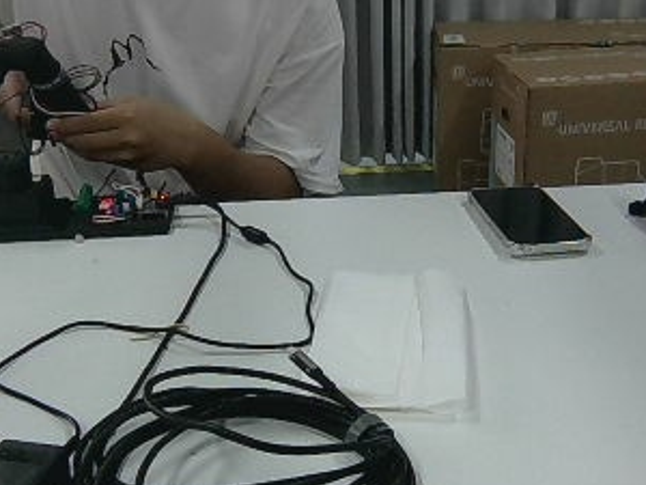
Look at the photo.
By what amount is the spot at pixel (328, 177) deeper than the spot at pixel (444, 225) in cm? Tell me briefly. 42 cm, approximately.
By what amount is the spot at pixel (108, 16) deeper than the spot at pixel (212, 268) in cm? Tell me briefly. 36 cm, approximately.
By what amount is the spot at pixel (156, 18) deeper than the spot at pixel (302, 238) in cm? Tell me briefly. 30 cm, approximately.
